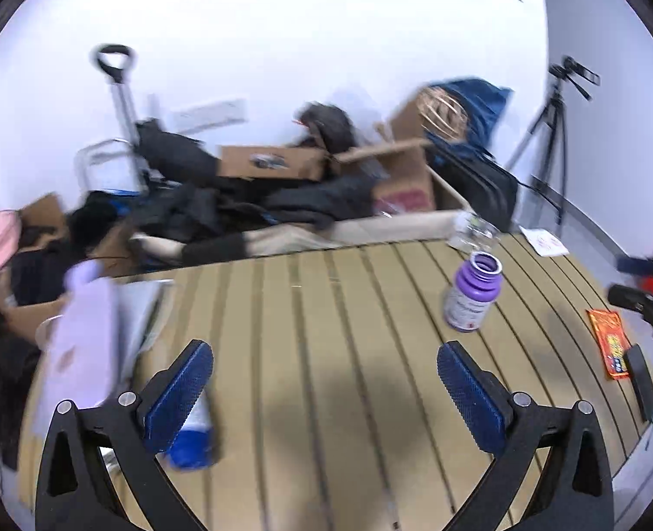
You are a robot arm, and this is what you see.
> What's the depth of the spot at (288, 208) in this frame?
The spot at (288, 208) sits about 46.5 centimeters away.
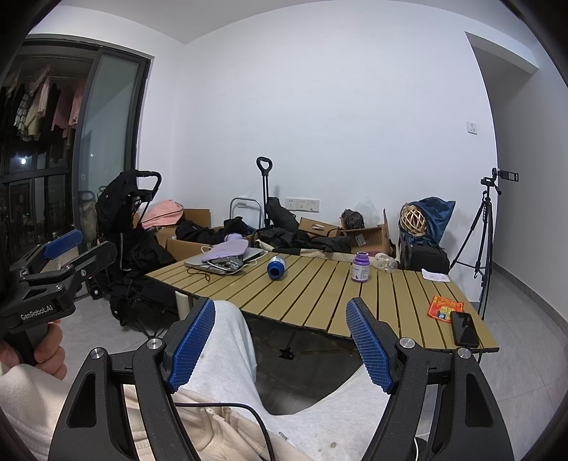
> What's the depth of the spot at (244, 305) in this frame?
The spot at (244, 305) sits about 57.4 centimeters away.
